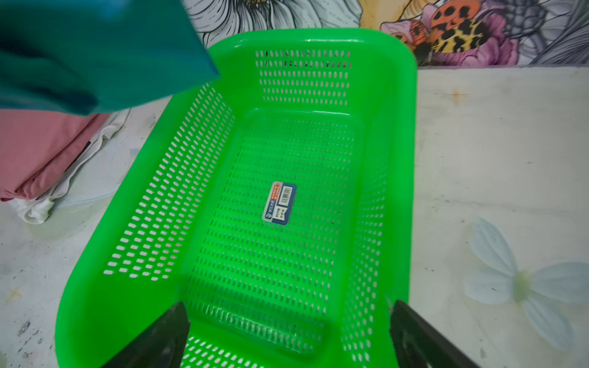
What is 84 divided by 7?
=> 12
From the camera, how far is the spot at pixel <259, 98>? Measure in centimetres.
=> 33.8 cm
Guess how far the small sticker near <280, 202> is from the lens. Measure in centimetres.
=> 27.9 cm
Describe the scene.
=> A green plastic basket with perforated sides sits on a pale surface with a flower design, and a small printed label lies on its bottom. Blue material hangs into view at the upper left, with reddish-pink fabric below it. Colourful floral patterns run along the top, and dark gripper tips show at the bottom edge.
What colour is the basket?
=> Bright green
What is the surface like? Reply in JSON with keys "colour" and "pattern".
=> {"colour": "off-white", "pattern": "floral"}
